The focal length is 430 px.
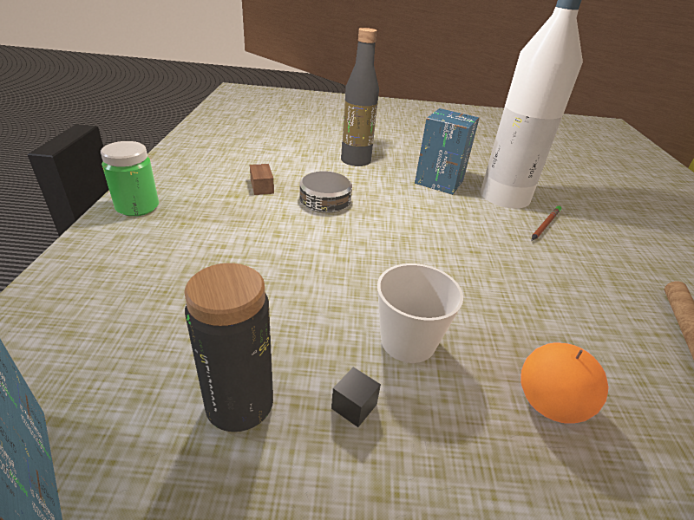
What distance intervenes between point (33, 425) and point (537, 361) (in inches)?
16.52

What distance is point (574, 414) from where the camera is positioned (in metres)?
0.378

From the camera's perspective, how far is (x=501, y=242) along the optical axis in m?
0.657

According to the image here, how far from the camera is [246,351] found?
0.320 metres

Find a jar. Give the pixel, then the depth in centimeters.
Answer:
(129, 178), 59.9 centimeters

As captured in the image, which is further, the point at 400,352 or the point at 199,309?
the point at 400,352

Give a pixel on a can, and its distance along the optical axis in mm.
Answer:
(325, 191), 670 mm

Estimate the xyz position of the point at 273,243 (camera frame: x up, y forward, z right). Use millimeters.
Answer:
(24, 612, -103)

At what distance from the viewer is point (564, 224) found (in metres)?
0.715

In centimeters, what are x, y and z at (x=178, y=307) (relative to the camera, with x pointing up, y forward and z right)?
(-5.4, 49.7, -19.3)

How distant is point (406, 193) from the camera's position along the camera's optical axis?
76.0 cm

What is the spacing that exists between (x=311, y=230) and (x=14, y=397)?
41.1 cm

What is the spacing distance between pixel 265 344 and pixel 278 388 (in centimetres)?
10.1

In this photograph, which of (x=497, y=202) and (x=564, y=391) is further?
(x=497, y=202)

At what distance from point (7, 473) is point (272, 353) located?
24.3 centimetres

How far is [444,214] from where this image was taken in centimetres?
71.1

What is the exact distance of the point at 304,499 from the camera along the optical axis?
339 mm

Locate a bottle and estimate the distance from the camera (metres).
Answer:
(534,108), 0.647 metres

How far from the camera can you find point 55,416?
0.379 meters

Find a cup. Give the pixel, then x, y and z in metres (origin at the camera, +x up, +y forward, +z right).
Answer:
(418, 300), at (-0.045, 0.485, 0.080)

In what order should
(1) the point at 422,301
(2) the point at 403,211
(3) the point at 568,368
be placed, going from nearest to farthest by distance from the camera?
(3) the point at 568,368 → (1) the point at 422,301 → (2) the point at 403,211
